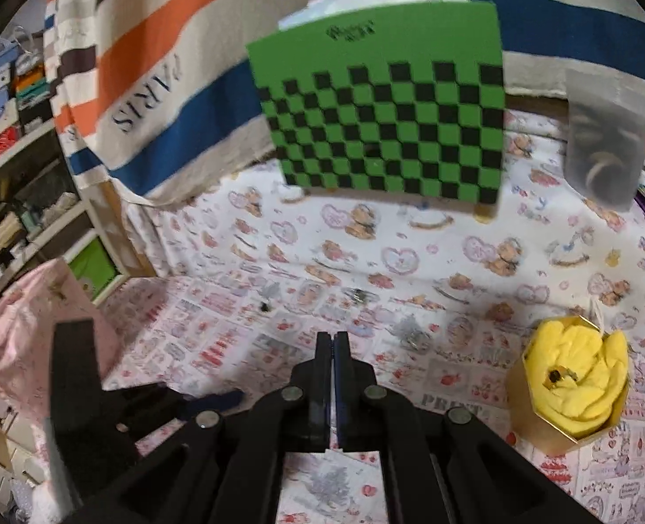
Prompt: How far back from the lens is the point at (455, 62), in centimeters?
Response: About 10.5 cm from the camera.

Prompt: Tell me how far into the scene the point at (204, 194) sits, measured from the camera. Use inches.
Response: 13.3 in from the camera.

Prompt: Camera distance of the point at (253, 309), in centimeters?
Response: About 31.9 cm.

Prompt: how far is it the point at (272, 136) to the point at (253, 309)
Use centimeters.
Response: Straight line: 20.2 cm.

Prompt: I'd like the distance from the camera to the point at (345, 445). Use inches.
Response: Depth: 2.5 in.

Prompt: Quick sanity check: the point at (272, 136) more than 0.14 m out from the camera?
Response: yes

